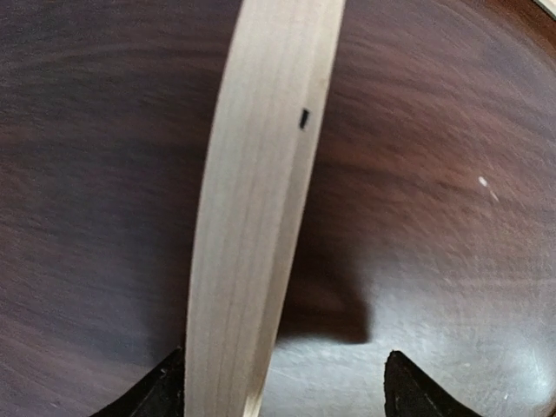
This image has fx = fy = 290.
distance from fingertips to the strip at (267, 122)? I need it in m. Round it. Answer in JSON.
Answer:
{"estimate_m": 0.08}
